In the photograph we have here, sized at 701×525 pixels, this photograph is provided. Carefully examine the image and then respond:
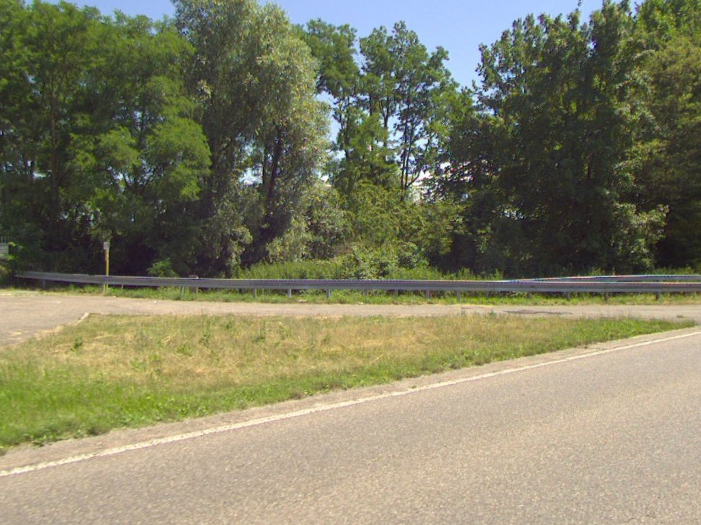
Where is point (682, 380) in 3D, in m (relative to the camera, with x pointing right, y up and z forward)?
(3.83, -1.33, 8.37)

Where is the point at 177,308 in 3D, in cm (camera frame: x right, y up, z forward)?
(-476, -123, 1812)

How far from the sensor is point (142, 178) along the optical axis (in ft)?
102

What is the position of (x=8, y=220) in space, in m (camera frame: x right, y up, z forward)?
(-18.17, 2.14, 34.18)

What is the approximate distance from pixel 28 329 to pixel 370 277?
1193cm

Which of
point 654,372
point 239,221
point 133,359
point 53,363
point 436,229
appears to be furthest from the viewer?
point 239,221

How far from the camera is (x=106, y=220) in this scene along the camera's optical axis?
31.3 metres

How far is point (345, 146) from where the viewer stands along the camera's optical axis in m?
62.1

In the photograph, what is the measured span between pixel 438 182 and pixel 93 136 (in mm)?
27842

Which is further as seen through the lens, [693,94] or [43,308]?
[693,94]

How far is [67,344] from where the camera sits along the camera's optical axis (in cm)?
975

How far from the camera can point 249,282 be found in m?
23.4

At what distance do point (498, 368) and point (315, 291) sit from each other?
1585cm

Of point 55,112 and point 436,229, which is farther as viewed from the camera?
point 55,112

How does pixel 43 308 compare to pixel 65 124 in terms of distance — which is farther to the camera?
pixel 65 124

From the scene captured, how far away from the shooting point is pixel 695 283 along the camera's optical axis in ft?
78.9

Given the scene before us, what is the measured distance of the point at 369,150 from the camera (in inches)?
2376

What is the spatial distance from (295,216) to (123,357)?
26.6m

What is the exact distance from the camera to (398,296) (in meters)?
22.1

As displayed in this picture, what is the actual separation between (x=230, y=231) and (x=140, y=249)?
15.4ft

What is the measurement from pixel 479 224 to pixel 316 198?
1706 cm

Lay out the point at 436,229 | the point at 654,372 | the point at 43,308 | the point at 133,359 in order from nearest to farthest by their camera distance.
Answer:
the point at 133,359 → the point at 654,372 → the point at 43,308 → the point at 436,229

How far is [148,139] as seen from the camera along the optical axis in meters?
29.8
